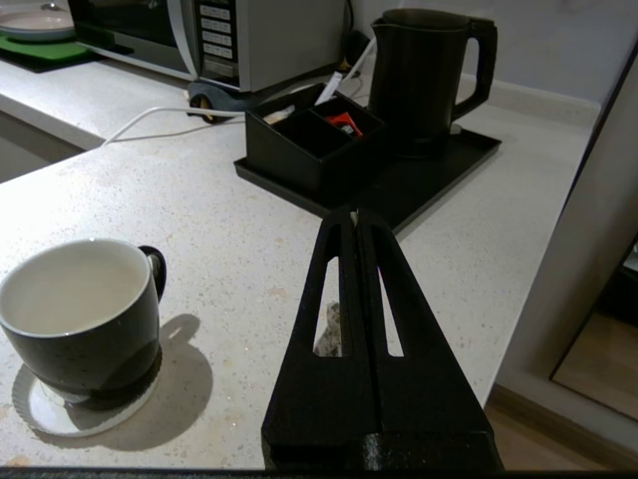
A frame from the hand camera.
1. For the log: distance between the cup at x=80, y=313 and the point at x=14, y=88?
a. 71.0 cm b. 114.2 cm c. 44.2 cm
a. 71.0 cm
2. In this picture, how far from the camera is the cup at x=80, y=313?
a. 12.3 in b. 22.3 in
a. 12.3 in
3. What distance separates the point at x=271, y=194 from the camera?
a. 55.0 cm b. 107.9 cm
a. 55.0 cm
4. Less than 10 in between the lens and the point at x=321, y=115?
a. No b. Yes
a. No
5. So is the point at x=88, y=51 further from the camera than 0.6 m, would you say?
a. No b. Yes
b. Yes
